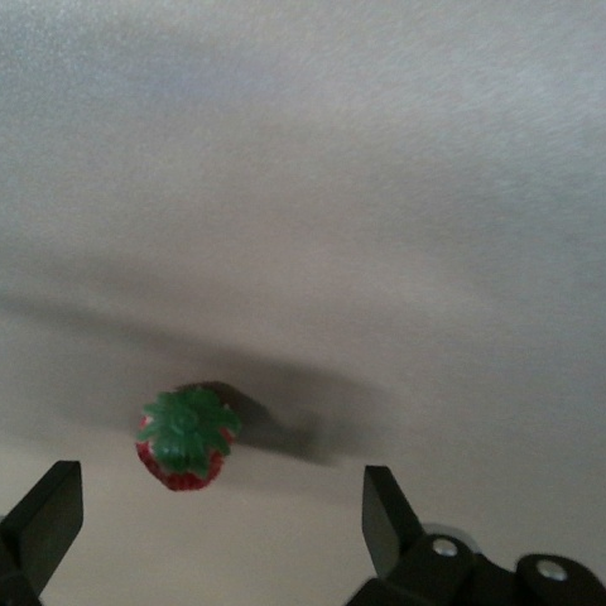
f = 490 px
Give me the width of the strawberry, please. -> 32 millimeters.
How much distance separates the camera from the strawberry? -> 155 millimeters.
